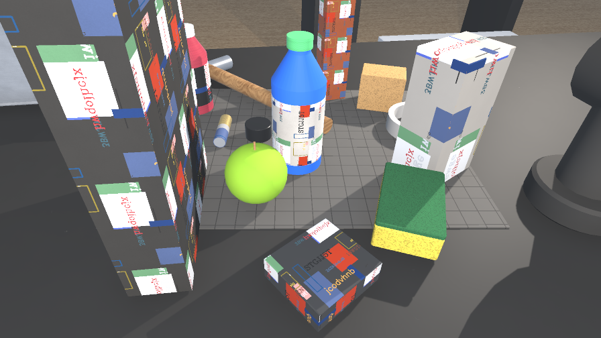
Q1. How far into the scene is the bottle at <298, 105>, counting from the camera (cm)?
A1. 42.3

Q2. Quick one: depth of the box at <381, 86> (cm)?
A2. 59.9

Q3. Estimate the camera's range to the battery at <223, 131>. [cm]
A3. 53.4

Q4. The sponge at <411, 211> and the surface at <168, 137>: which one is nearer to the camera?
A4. surface at <168, 137>

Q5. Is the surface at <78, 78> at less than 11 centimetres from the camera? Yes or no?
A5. No.

